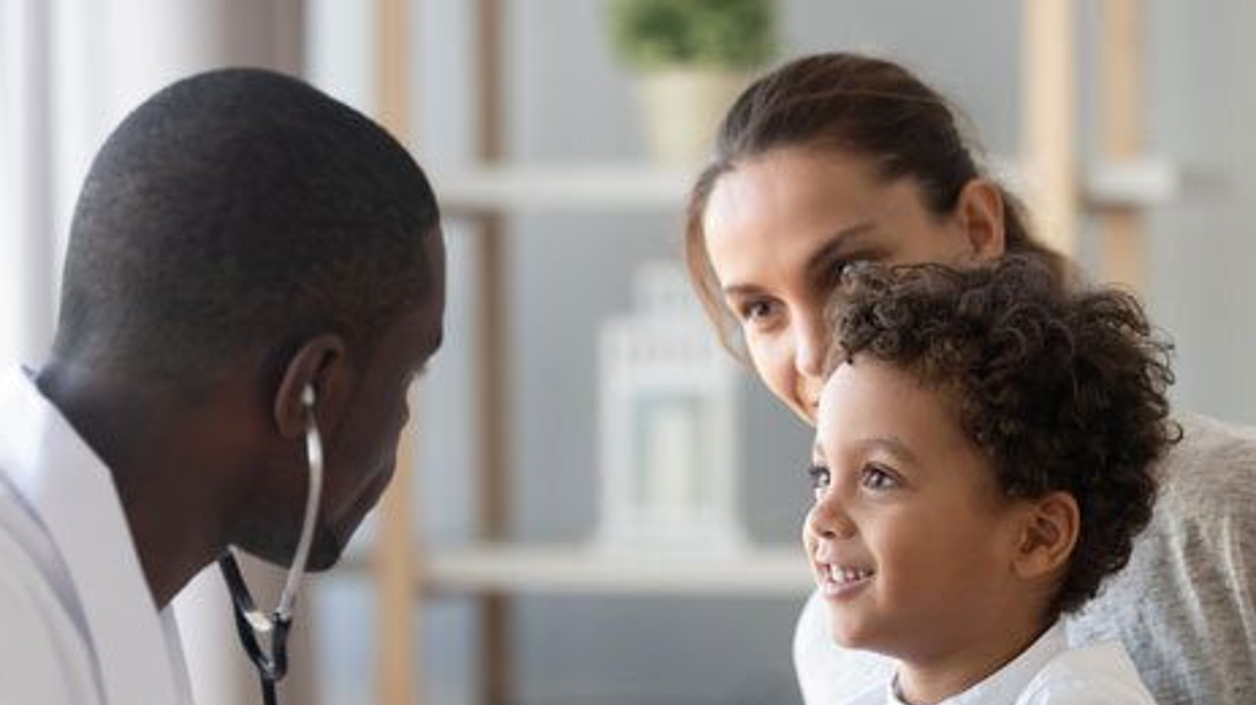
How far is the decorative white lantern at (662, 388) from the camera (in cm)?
522.0
